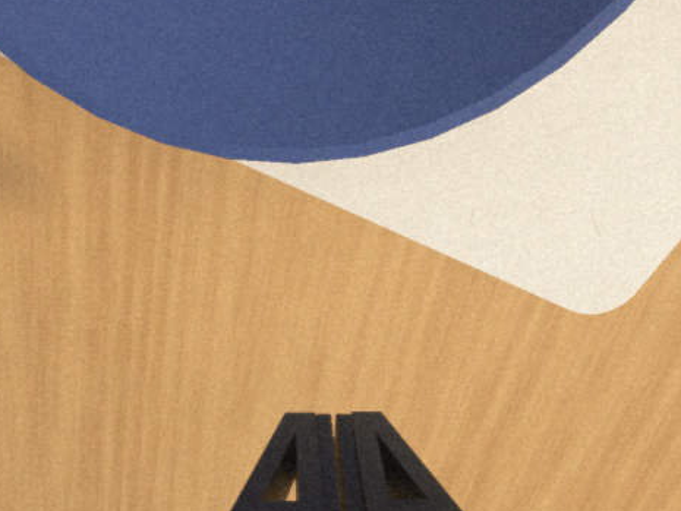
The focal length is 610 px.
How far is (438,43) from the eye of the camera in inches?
4.70

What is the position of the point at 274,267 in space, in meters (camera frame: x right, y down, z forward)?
(-0.018, 0.003, 0.162)

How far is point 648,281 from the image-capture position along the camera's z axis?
169mm

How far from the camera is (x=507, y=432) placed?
19.3cm

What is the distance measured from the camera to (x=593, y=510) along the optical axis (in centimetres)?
21.0

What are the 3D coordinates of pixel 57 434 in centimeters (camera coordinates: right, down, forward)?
(-8.8, 5.6, 18.6)

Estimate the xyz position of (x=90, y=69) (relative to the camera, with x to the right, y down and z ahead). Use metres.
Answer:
(-0.049, -0.036, 0.113)

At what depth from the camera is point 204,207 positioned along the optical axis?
15.3cm

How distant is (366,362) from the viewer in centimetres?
17.8

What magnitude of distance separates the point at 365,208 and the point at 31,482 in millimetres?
144

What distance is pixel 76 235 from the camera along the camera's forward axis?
15.5 centimetres

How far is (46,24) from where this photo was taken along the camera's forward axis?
110mm

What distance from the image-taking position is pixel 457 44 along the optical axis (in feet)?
0.389
